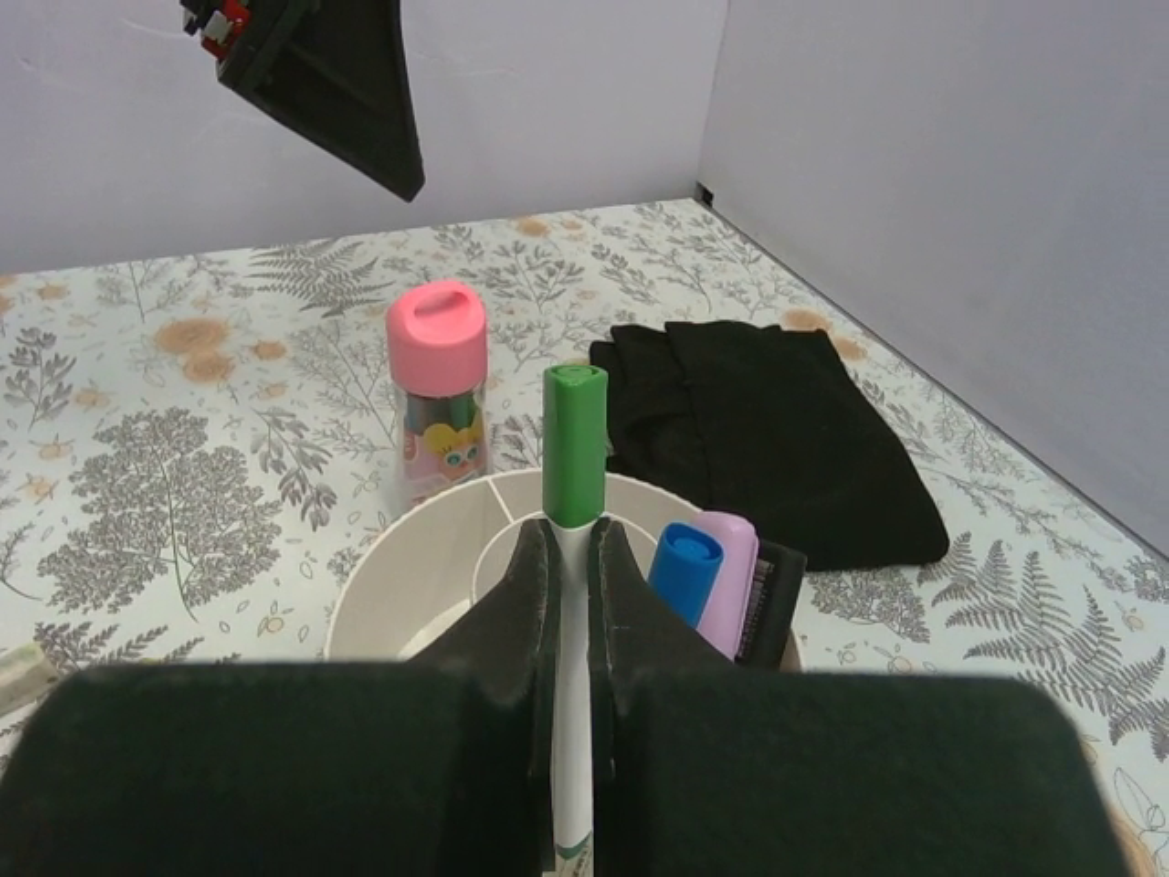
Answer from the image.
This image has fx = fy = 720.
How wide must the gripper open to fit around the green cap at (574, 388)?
0.5 inches
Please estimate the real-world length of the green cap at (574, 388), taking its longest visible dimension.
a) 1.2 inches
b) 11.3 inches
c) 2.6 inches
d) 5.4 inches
a) 1.2 inches
